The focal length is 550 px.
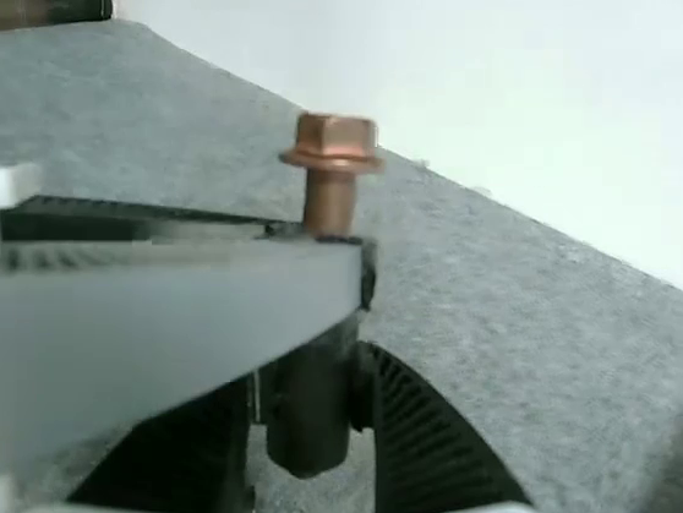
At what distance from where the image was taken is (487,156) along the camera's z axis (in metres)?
0.485

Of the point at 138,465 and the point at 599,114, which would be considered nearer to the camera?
the point at 138,465

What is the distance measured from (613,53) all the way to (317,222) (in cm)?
38.2

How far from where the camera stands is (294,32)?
54.8 cm

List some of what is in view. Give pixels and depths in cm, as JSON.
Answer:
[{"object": "black sleeve", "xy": [305, 430], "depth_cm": 11.6}]

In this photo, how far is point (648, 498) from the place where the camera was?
27.3 cm

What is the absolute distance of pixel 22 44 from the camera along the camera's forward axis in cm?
62.1

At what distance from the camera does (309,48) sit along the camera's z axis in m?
0.544

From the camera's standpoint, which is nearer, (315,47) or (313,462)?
(313,462)

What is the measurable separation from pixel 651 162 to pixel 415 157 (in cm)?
19.8

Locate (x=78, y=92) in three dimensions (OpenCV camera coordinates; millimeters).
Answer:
(-258, -161, 541)

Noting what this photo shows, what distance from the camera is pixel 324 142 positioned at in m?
0.103

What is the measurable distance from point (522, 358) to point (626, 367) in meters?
0.070

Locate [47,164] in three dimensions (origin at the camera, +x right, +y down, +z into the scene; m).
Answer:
(-0.225, -0.070, 0.422)

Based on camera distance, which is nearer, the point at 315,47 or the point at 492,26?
the point at 492,26

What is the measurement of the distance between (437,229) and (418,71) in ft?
0.485

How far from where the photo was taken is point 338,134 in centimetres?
10.3

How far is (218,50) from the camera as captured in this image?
2.025 ft
